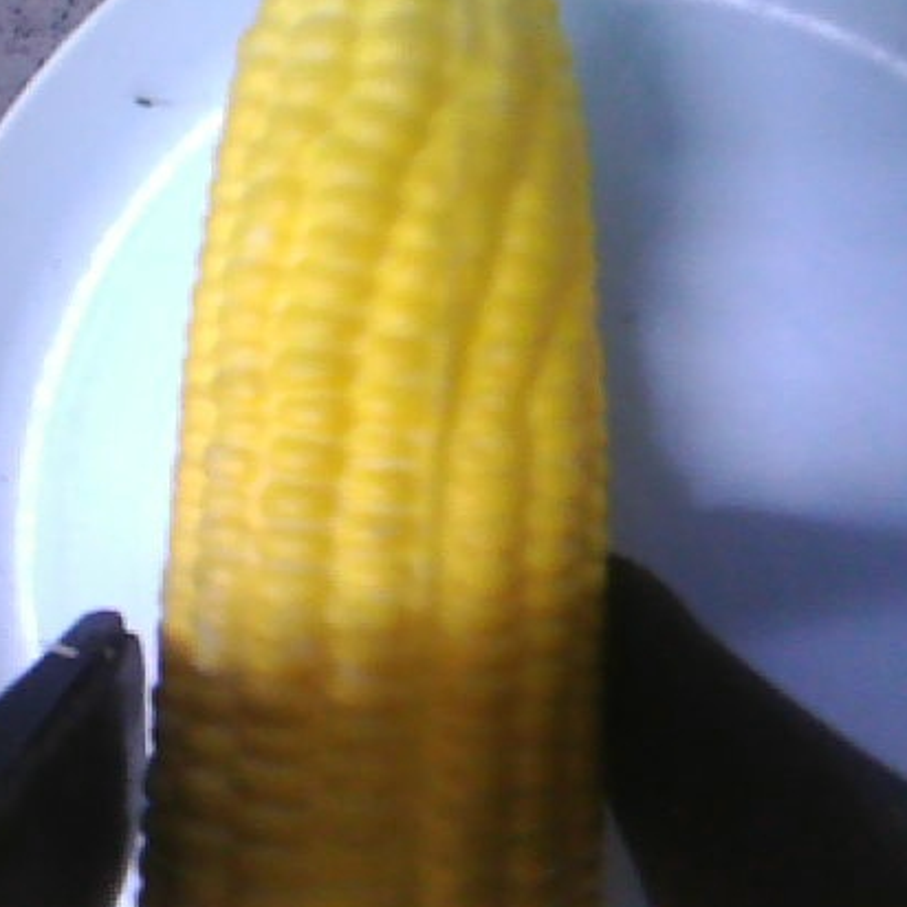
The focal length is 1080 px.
Compute the lateral displacement of the corn at pixel [373, 773] from the center of the fingertips. Use cm.
left: 0.1

What's the camera depth reading for the corn at pixel [373, 773] (cm)?
9.7

